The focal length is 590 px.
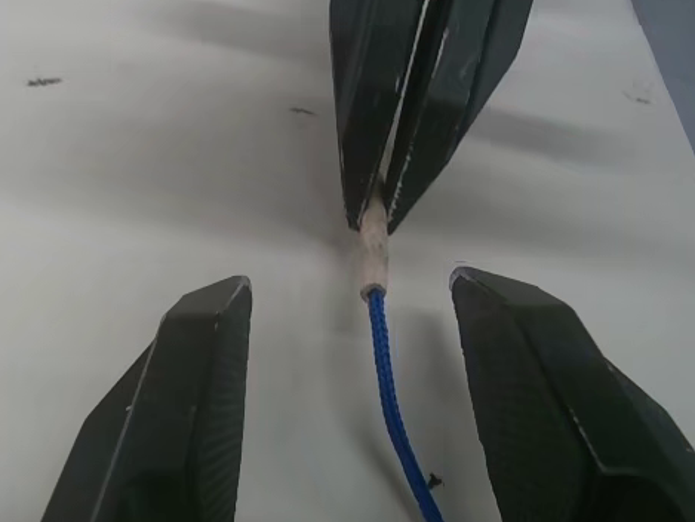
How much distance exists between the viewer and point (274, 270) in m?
0.11

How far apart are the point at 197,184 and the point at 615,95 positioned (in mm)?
120

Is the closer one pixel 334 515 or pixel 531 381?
pixel 531 381

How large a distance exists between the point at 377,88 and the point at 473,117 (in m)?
0.02

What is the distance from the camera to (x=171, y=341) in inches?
2.76

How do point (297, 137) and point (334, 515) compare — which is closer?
point (334, 515)

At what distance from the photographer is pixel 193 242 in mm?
114

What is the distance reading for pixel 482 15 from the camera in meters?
0.10

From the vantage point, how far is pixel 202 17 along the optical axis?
0.512ft

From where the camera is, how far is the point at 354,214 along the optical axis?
0.12 m

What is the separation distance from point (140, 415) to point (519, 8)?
3.62 inches

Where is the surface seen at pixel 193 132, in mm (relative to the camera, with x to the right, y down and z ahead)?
(-35, -29, 131)

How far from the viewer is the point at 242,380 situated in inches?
3.29

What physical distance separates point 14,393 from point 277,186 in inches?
2.52

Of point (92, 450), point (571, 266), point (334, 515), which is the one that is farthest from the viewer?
point (571, 266)

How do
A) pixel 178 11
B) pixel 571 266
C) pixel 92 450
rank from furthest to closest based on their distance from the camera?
1. pixel 178 11
2. pixel 571 266
3. pixel 92 450

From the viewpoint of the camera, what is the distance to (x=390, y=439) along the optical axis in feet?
0.33

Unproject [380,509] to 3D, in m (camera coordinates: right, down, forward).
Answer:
(0.005, 0.039, 0.094)

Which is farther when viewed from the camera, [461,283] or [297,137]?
[297,137]

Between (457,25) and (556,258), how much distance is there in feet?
0.18

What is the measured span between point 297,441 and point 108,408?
39 millimetres

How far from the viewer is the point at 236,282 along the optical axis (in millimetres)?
90

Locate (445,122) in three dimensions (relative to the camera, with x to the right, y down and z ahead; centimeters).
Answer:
(1.7, -2.5, 10.5)
